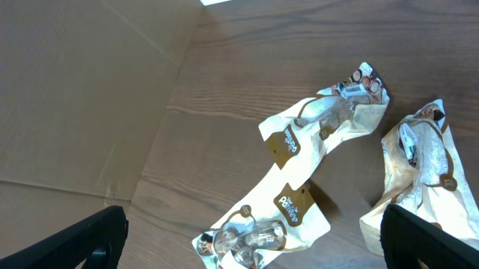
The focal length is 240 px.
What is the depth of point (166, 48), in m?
0.651
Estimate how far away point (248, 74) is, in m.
0.564
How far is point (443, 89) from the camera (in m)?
0.366
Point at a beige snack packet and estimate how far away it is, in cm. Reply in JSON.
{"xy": [337, 116], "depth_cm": 39.7}
